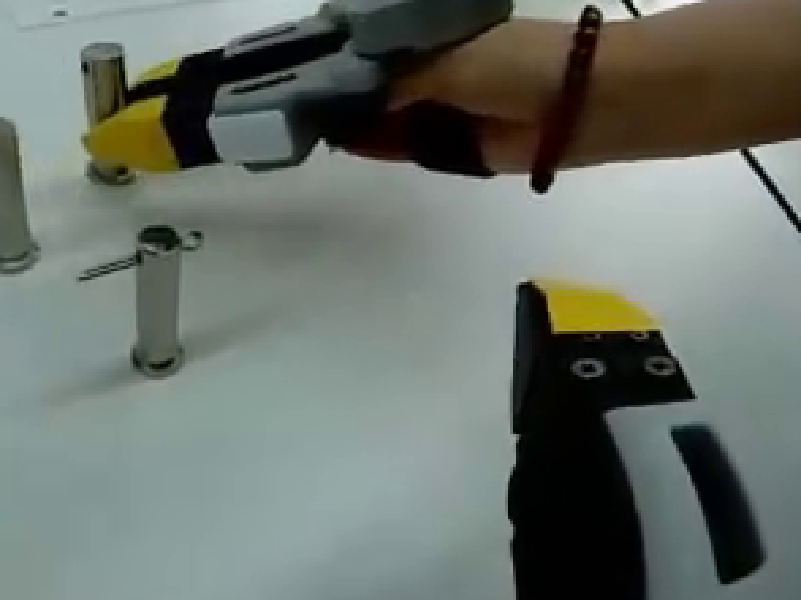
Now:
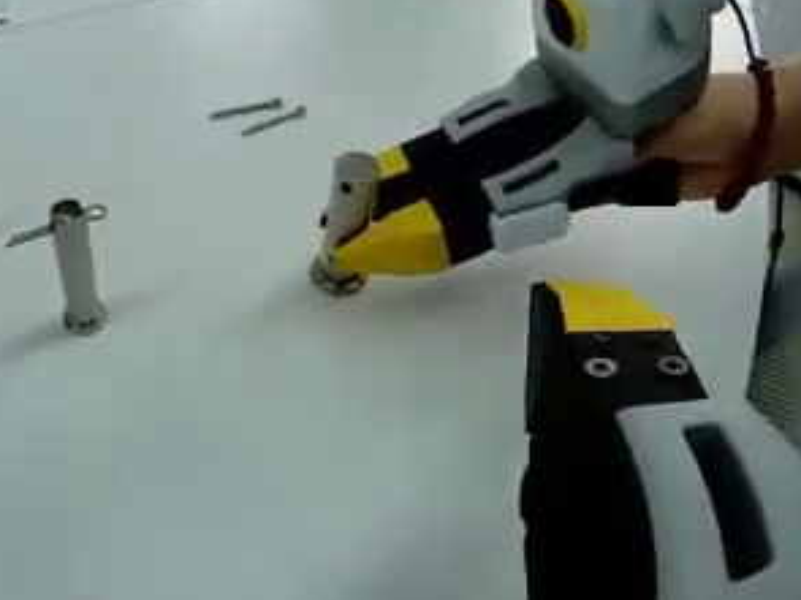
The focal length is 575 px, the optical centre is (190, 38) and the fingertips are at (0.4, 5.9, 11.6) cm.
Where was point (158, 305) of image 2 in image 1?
[244, 345]
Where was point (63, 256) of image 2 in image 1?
[143, 289]
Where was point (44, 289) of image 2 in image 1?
[115, 323]
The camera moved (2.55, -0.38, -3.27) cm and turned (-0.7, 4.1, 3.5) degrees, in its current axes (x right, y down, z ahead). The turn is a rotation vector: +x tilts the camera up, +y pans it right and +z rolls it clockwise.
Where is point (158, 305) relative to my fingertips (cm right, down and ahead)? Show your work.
In image 1: (244, 345)
Lens distortion: too large to triangulate
Estimated depth ≈ 22.8 cm
Right of the camera ≈ -1.4 cm
Down from the camera ≈ 11.5 cm
Offset = (right, down, depth) - fingertips = (-1.4, 11.5, 22.8) - (0.4, 5.9, 11.6) = (-1.8, 5.6, 11.2) cm
Is that point where the fingertips would close? no
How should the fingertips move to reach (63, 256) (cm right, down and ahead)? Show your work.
In image 1: (143, 289)
Lens distortion: too large to triangulate
Estimated depth ≈ 19.4 cm
Right of the camera ≈ -4.6 cm
Down from the camera ≈ 7.9 cm
Offset = (right, down, depth) - fingertips = (-4.6, 7.9, 19.4) - (0.4, 5.9, 11.6) = (-5.0, 2.0, 7.8) cm
Is that point where the fingertips would close? no
